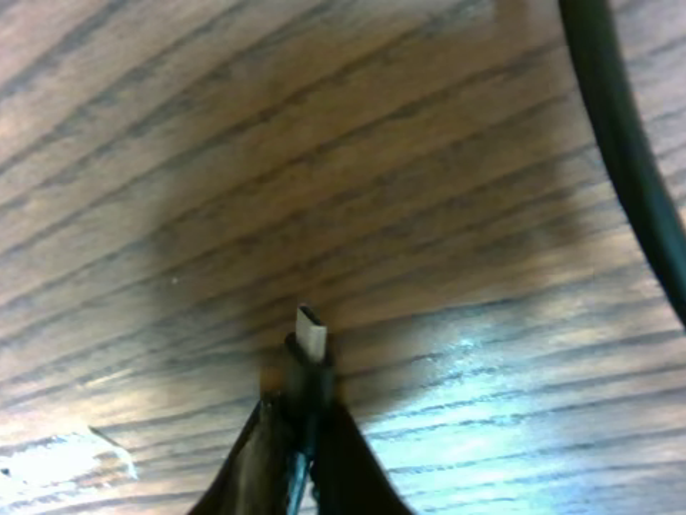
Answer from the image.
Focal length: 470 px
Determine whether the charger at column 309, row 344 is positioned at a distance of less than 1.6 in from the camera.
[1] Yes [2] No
[2] No
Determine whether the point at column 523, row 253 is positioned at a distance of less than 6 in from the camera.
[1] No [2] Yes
[2] Yes
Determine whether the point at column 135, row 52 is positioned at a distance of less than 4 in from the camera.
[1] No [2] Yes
[2] Yes
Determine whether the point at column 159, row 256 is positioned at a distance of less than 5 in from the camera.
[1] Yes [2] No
[1] Yes
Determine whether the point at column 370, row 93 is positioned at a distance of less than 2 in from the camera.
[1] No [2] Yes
[1] No
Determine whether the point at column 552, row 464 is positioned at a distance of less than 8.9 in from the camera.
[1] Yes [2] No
[1] Yes
